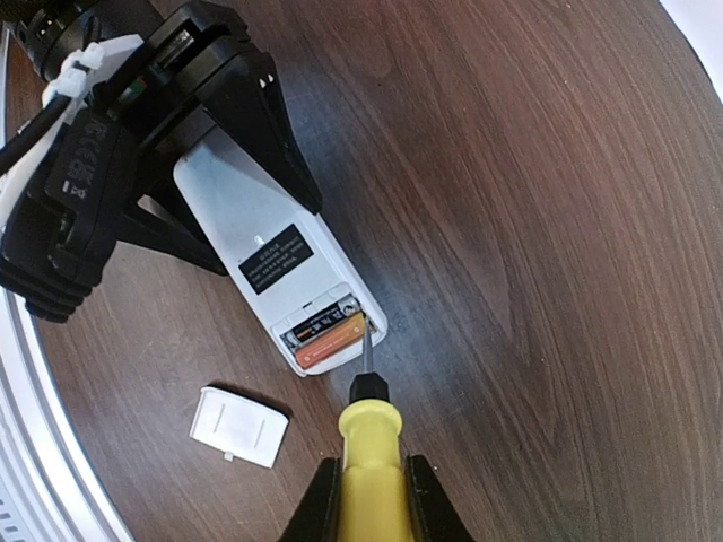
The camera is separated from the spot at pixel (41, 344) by 6.9 in.
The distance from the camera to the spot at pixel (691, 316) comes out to 9.8 in.
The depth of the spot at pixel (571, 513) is 8.3 in.
